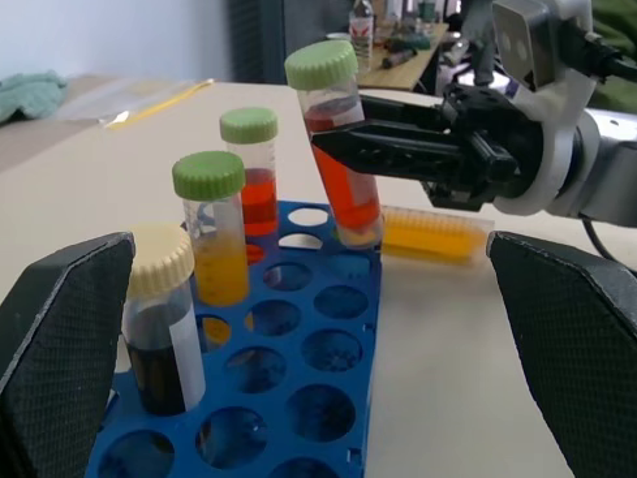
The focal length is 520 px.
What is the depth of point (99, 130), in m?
0.658
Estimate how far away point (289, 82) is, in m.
0.257
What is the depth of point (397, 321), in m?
0.309
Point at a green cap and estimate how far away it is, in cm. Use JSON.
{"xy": [322, 65], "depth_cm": 24.3}
